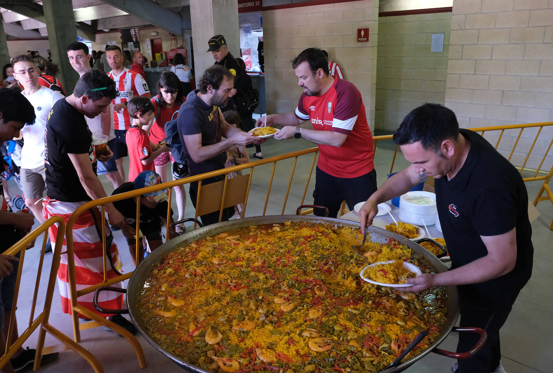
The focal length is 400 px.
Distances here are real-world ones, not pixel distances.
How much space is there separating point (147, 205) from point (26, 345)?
1.42m

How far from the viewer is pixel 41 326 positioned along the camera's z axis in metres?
2.54

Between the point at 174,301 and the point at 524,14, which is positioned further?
the point at 524,14

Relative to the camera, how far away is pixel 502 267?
1709mm

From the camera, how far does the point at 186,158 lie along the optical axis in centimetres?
359

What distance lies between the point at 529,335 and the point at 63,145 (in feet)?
12.2

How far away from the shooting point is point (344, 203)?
4195 millimetres

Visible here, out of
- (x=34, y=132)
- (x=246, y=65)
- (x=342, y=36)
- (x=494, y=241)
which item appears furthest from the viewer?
(x=246, y=65)

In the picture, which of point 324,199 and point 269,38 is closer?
point 324,199

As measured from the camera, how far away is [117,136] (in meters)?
5.64

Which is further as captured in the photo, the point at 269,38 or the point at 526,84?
the point at 269,38

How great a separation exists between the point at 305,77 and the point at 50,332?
257cm

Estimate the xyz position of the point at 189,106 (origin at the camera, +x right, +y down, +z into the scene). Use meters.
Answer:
(-0.73, -0.66, 3.31)

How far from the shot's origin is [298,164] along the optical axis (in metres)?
7.57

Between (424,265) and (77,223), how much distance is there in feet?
7.74

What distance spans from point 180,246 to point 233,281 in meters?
0.50

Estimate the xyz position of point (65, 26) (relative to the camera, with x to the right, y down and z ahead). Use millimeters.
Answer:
(-6283, -4765, 11836)

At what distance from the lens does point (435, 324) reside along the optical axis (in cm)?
179

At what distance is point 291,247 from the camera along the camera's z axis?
2.46 meters

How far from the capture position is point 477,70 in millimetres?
6781

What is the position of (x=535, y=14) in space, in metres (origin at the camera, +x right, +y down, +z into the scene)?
(3.94, -2.62, 6.04)

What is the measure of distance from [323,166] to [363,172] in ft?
1.24

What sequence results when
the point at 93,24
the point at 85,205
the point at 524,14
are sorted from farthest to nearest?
1. the point at 93,24
2. the point at 524,14
3. the point at 85,205
